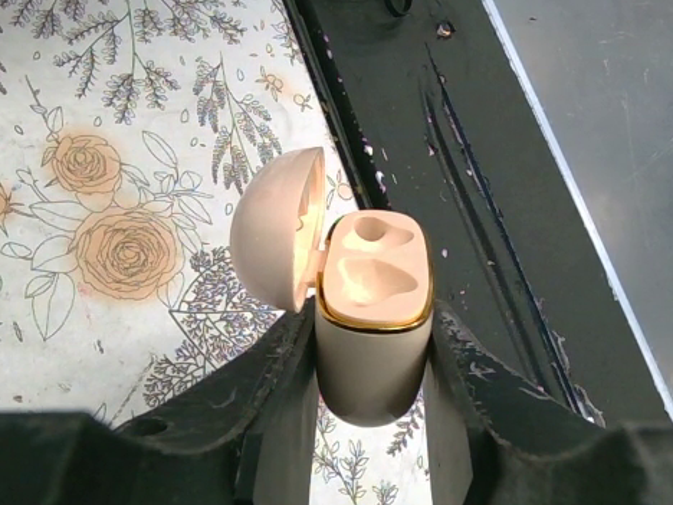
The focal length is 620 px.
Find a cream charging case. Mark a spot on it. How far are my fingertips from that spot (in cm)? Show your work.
Where the fingertips would meet: pixel (370, 314), depth ≈ 14.9 cm
Cream charging case: pixel (365, 269), depth ≈ 11.9 cm
Forward = object depth − fingertip depth = 11.9 − 14.9 = -3.0 cm
Right of the fingertips ≈ 0.0 cm
Down from the fingertips ≈ -1.2 cm
Straight-line distance = √(forward² + right² + down²) = √((-3.0)² + 0.0² + (-1.2)²) = 3.2 cm
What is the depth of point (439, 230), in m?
0.32
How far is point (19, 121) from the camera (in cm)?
24.8
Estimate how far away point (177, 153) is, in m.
0.27
